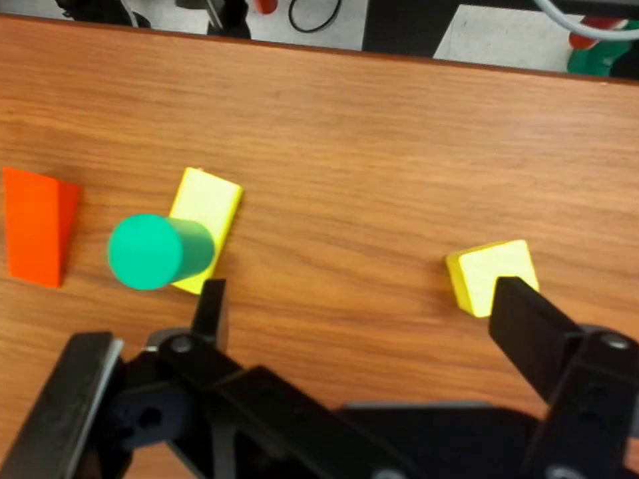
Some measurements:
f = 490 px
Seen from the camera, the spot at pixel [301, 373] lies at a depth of 27.9 centimetres.
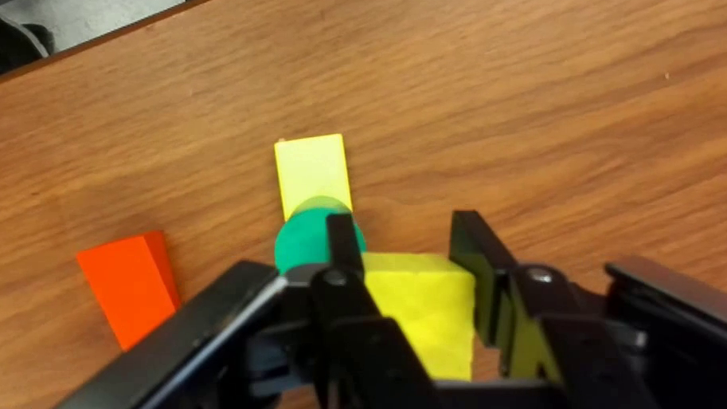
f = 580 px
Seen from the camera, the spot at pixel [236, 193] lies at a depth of 27.8 centimetres.
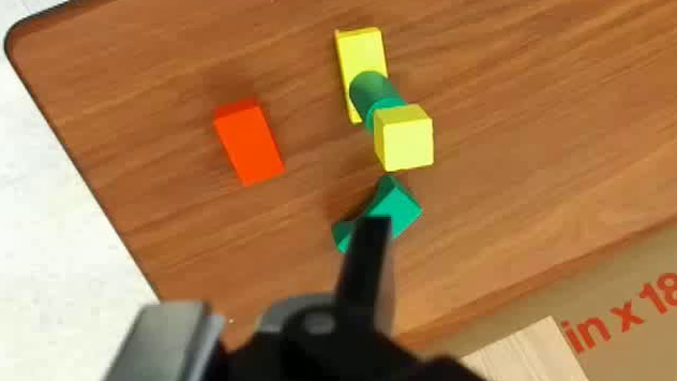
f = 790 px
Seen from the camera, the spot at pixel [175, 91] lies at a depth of 54.4 centimetres.
